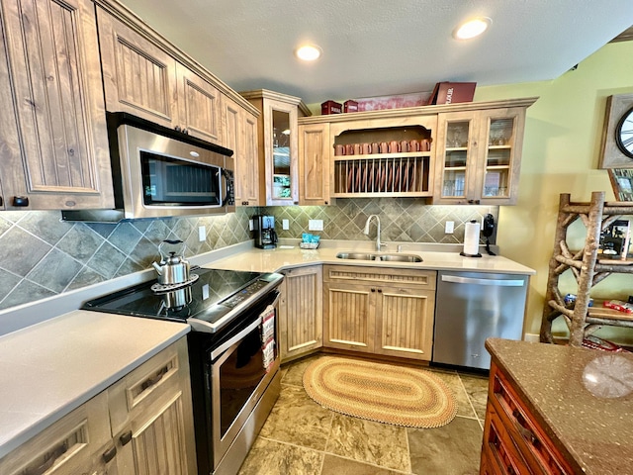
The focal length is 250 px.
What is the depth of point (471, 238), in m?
2.316
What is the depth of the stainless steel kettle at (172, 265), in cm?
151.1
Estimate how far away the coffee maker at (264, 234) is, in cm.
276.2
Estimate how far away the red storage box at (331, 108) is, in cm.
249.2
